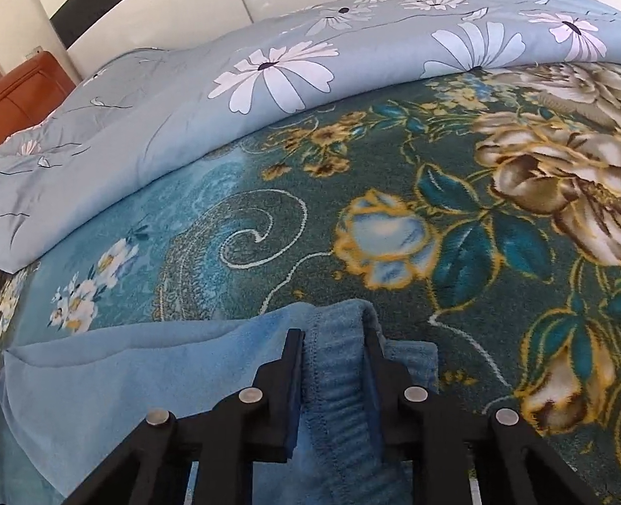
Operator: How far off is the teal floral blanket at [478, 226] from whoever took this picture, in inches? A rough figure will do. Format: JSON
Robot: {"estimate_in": 7}
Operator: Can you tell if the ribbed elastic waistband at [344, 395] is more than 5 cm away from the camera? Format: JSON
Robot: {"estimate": true}
